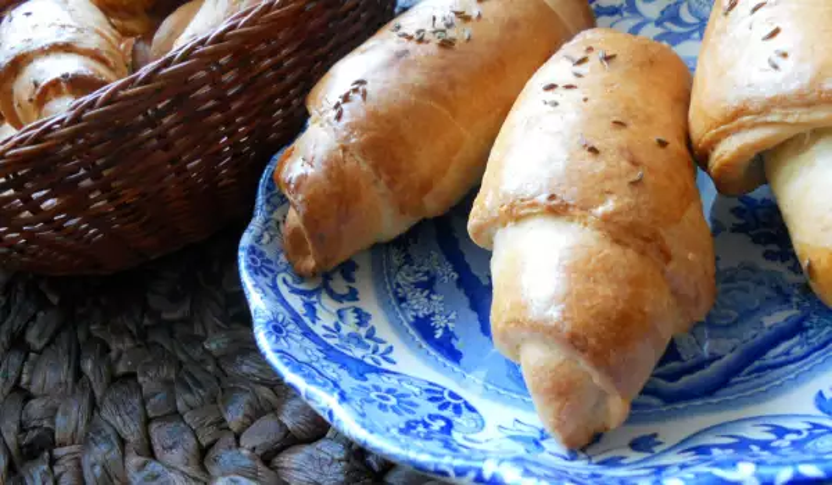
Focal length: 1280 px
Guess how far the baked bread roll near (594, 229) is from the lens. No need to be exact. 32 centimeters.
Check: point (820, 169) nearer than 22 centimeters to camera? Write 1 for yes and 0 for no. 0
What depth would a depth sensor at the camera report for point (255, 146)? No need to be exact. 42 centimeters.
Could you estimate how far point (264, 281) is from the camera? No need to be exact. 38 centimeters.
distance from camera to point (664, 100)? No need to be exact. 36 centimeters.
